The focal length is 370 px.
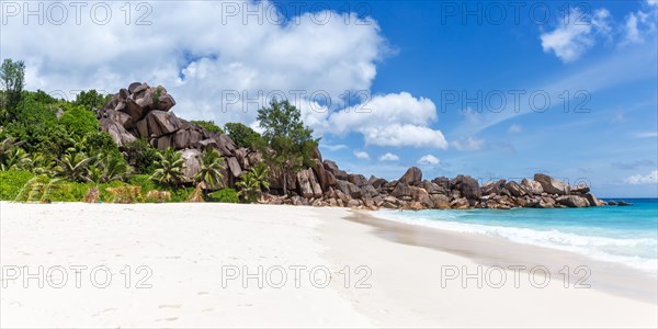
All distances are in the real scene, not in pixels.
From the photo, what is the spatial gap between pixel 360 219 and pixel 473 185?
1915 inches

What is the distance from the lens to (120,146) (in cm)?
5281

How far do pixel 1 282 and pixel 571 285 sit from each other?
10102mm

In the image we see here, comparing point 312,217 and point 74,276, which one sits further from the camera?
point 312,217

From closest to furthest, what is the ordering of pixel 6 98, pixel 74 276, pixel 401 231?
1. pixel 74 276
2. pixel 401 231
3. pixel 6 98

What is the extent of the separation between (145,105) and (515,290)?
62989 millimetres

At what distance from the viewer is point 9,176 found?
28844 millimetres

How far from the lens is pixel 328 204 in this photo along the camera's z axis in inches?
2231

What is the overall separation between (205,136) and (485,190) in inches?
2111

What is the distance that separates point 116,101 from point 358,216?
4950 centimetres

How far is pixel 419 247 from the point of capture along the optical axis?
12.4 meters

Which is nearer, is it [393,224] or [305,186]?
[393,224]

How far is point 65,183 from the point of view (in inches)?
1171

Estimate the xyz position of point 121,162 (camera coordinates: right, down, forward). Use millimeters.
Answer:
(-23343, -185, 41219)

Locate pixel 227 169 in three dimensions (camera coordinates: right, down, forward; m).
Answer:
(-15.71, 0.76, 56.84)

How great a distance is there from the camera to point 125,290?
17.1 feet

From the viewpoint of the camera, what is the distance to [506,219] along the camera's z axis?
33.6 m

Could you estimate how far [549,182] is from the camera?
73125 mm

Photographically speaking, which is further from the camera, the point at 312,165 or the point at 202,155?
the point at 312,165

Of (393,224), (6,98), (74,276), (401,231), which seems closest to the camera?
(74,276)

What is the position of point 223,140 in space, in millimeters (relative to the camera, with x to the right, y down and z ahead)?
(-17348, -3865, 60156)

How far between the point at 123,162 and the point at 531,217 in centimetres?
4545

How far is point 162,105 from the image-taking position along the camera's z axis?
6112 centimetres
